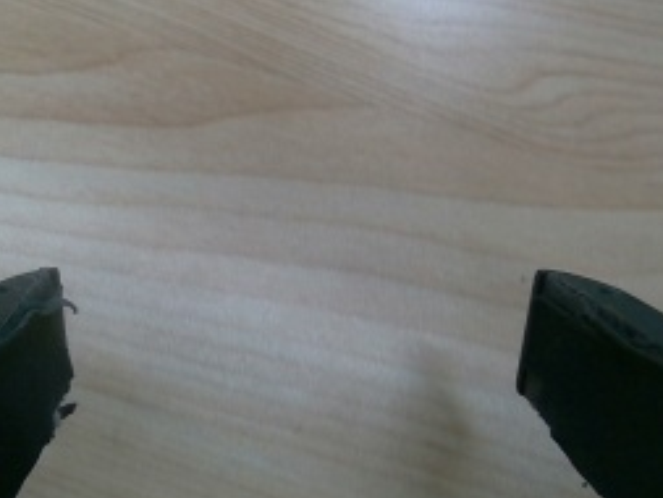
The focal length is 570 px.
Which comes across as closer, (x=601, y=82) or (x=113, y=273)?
(x=113, y=273)

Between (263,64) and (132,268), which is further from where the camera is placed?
(263,64)

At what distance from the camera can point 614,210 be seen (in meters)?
0.142

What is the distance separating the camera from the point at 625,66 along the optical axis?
160mm

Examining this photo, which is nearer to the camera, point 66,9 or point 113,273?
point 113,273

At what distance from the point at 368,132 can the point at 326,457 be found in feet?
0.245

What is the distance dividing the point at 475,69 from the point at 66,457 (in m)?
0.131

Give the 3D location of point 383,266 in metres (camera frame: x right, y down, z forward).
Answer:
(0.011, 0.004, 0.126)

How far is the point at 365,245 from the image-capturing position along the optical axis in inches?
5.00

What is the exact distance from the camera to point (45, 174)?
120mm

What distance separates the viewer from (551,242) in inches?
5.34

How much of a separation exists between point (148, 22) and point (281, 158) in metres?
0.052

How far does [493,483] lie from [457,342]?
2.8cm

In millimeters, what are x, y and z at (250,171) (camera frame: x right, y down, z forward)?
(-19, -18, 129)

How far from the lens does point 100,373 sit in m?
0.106

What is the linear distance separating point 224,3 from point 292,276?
0.077 meters

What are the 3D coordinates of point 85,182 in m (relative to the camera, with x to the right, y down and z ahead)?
(-0.055, -0.015, 0.121)

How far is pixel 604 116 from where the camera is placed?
0.153 metres

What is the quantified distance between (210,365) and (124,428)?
0.020 m

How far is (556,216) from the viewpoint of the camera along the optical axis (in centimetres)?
13.9

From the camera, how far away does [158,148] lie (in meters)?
0.128
